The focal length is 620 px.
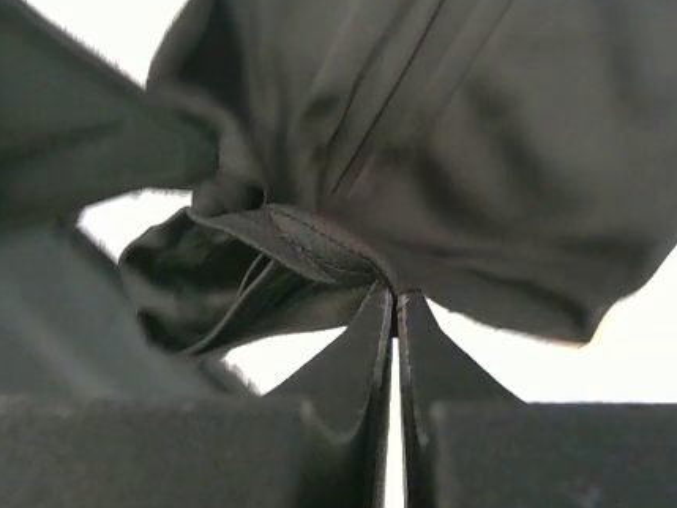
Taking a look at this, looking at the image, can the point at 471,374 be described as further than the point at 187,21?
No

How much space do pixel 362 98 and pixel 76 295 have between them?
0.19 meters

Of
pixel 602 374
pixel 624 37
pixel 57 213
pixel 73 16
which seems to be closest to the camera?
pixel 57 213

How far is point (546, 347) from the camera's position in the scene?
0.24m

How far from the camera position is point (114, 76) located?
0.569ft

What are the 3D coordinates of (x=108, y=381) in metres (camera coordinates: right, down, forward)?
(-0.119, 0.065, 0.339)

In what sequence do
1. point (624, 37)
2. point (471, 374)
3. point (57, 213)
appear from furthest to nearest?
point (624, 37) > point (57, 213) > point (471, 374)

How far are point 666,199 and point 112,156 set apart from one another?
7.24 inches

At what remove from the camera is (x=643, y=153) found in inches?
8.26

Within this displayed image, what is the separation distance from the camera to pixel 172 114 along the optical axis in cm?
18.8

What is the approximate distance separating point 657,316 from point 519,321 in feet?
0.16

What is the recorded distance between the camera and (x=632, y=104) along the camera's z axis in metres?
0.21

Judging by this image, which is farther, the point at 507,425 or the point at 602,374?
the point at 602,374

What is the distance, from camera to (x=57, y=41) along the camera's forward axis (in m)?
0.16

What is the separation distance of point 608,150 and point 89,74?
170 millimetres

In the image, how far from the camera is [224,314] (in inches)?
9.74

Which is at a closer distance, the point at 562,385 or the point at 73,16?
the point at 562,385

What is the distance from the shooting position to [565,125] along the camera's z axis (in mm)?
217

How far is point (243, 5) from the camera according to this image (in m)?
0.28

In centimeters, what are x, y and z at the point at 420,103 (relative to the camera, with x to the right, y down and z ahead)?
(3.2, -5.9, 23.9)

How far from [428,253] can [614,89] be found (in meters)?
0.09

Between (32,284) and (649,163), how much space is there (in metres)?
0.32

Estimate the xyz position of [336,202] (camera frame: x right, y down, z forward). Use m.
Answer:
(0.000, -0.022, 0.264)
